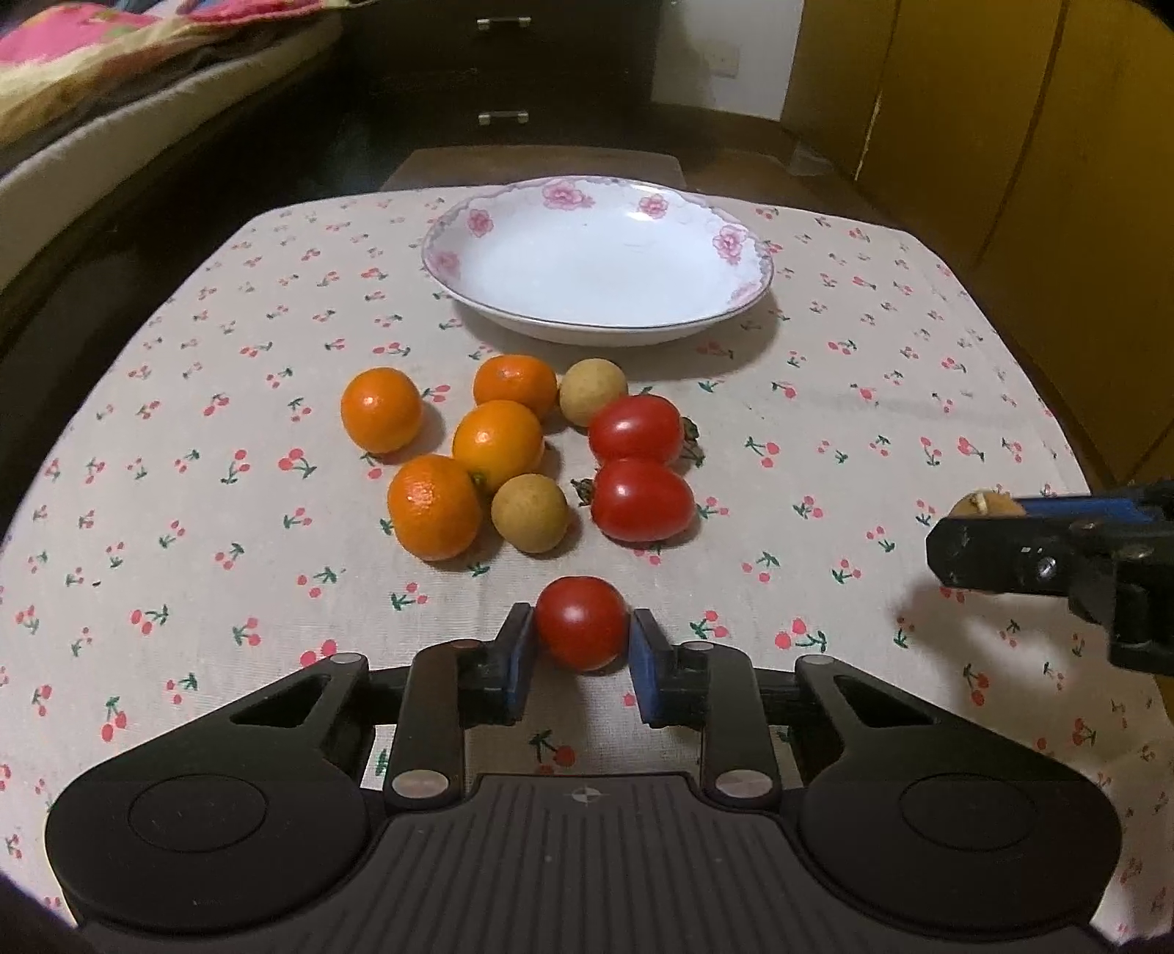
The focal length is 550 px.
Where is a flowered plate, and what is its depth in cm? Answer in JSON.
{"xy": [469, 219], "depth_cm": 29.6}
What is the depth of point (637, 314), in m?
0.28
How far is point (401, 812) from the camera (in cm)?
5.7
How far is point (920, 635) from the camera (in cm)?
17.9
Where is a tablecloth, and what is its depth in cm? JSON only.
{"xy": [843, 439], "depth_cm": 23.6}
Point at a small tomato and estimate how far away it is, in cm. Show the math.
Location: (580, 624)
Endpoints: (582, 576), (582, 674)
Size in pixels = 674 - 576 = 98 px
Actual size ≈ 2.8 cm
Distance = focal length · actual size / size in pixels = 550 · 2.8 / 98 = 15.7 cm
